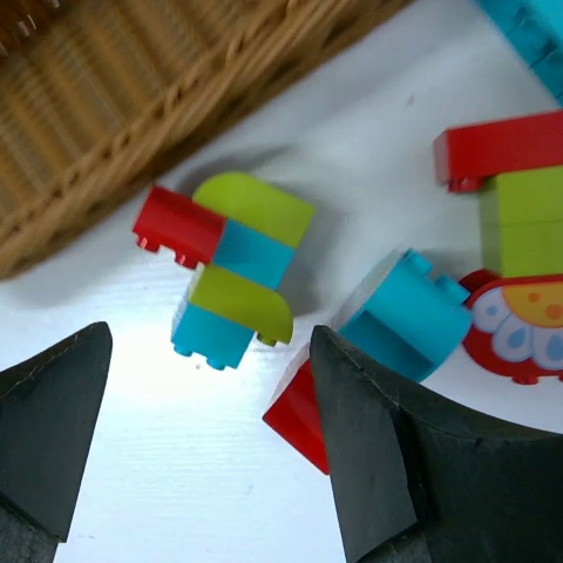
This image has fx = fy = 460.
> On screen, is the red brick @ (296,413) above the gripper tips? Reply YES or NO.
NO.
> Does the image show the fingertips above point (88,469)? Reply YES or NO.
YES.
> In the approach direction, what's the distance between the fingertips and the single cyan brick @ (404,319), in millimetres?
Approximately 9 mm.
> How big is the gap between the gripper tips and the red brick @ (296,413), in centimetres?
Distance is 5.6 cm.
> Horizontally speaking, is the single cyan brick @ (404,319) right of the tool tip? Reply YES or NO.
YES
